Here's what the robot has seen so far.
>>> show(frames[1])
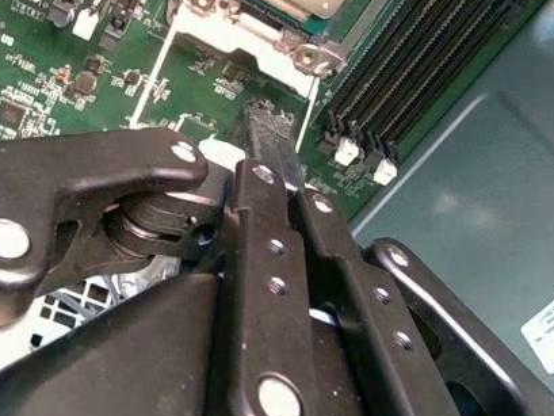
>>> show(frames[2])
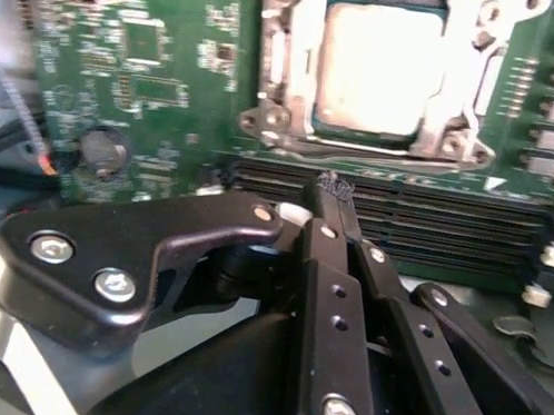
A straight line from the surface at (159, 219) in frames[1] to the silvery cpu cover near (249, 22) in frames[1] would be 11.6 centimetres long.
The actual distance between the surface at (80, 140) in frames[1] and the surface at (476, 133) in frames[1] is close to 17.0 centimetres.
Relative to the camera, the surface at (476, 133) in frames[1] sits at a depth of 22.0 centimetres.
